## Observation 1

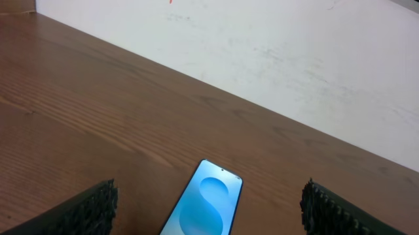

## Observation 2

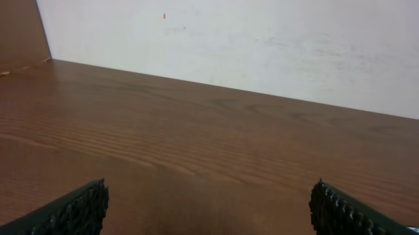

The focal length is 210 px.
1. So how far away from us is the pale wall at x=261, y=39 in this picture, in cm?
53.8
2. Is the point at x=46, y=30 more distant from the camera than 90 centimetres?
No
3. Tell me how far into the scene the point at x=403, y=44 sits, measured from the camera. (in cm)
51.0
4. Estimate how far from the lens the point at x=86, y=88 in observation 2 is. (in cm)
50.5
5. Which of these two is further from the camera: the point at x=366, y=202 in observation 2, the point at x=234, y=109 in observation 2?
point at x=234, y=109 in observation 2
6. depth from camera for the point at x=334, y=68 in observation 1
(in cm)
55.3
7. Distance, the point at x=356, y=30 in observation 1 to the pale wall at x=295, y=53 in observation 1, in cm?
14.4
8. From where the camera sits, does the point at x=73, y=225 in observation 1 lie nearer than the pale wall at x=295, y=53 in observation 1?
Yes
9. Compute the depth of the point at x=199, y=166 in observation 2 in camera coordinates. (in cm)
33.5
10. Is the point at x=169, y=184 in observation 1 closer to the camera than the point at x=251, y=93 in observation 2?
Yes
